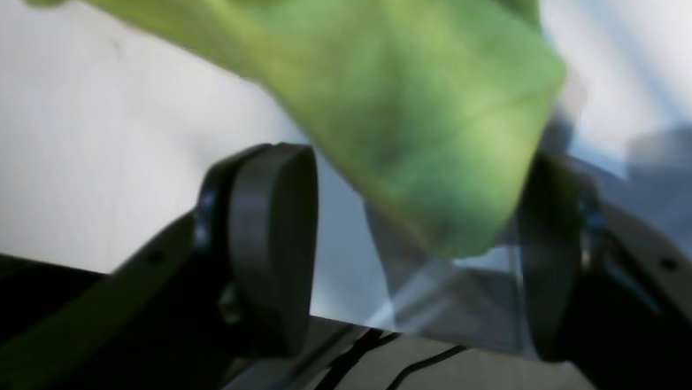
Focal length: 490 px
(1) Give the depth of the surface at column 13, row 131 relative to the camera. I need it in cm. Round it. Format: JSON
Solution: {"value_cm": 27}
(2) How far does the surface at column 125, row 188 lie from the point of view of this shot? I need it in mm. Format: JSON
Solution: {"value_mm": 238}
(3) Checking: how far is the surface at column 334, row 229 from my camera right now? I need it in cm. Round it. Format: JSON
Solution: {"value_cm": 17}
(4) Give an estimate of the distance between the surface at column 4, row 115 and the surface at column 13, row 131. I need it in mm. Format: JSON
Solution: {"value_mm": 9}
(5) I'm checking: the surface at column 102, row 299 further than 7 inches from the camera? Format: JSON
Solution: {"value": false}
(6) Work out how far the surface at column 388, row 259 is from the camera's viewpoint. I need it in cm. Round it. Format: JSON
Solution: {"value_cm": 17}
